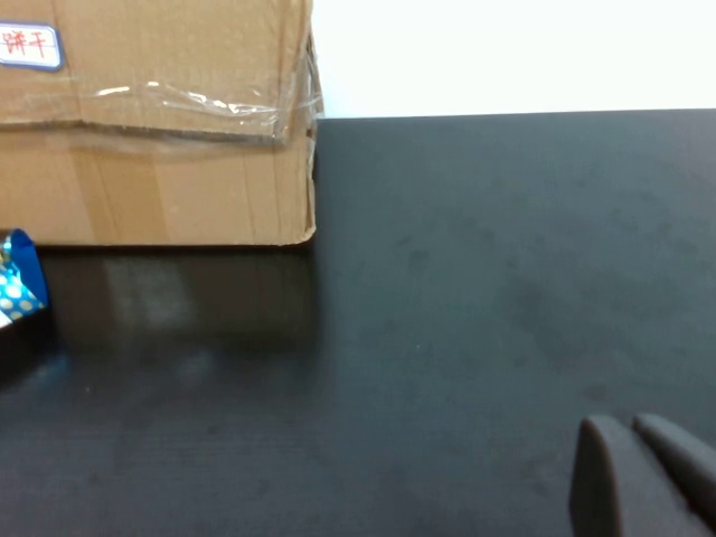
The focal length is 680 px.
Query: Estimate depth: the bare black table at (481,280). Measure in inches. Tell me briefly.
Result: Approximately 17.3 inches.
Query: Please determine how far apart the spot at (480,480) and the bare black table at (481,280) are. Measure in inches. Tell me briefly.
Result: Roughly 6.0 inches in a straight line.
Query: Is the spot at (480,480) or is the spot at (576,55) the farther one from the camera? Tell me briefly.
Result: The spot at (576,55) is further.
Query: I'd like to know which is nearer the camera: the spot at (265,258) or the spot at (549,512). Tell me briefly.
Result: The closer one is the spot at (549,512).
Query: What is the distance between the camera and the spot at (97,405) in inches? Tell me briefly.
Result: Maybe 13.9 inches.
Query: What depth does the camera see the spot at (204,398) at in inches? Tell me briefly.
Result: Looks like 14.1 inches.
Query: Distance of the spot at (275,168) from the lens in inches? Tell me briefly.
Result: It's about 16.6 inches away.
